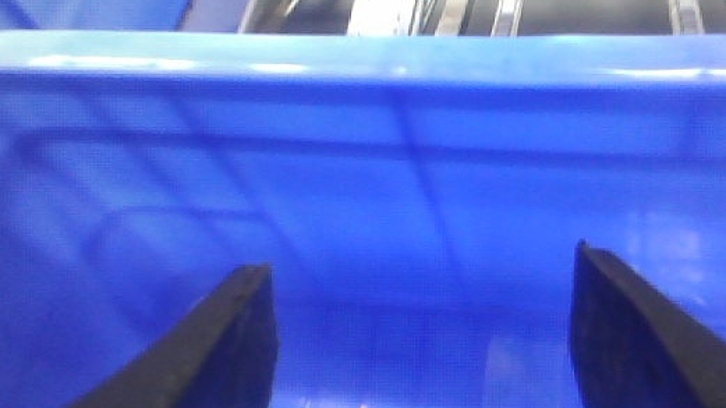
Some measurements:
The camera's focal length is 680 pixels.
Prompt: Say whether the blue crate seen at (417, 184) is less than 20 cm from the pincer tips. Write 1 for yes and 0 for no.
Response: 1

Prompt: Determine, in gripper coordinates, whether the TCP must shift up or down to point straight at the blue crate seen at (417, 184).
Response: down

